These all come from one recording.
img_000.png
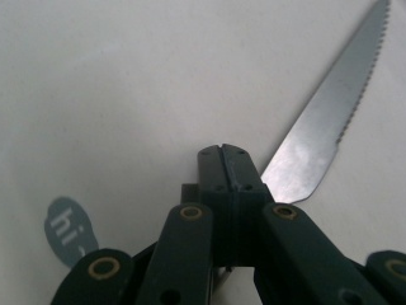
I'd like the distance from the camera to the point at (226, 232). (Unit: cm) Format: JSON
{"estimate_cm": 7.7}
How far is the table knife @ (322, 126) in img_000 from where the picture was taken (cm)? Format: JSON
{"estimate_cm": 11.6}
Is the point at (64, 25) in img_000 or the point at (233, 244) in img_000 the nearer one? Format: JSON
{"estimate": "point at (233, 244) in img_000"}
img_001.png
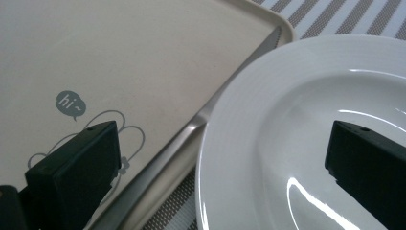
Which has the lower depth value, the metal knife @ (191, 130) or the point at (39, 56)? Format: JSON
{"estimate": "metal knife @ (191, 130)"}
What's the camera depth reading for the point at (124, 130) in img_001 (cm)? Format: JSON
{"estimate_cm": 15.8}
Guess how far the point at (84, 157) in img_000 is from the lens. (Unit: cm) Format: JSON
{"estimate_cm": 11.5}
